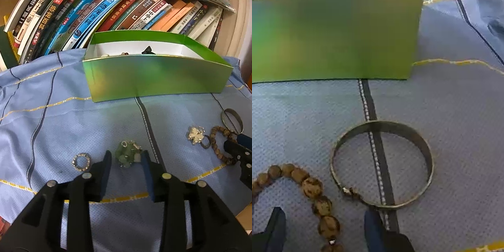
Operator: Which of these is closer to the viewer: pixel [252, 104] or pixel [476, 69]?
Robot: Pixel [252, 104]
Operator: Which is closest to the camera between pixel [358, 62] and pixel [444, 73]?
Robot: Pixel [358, 62]
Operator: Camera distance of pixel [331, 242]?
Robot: Roughly 11.6 centimetres
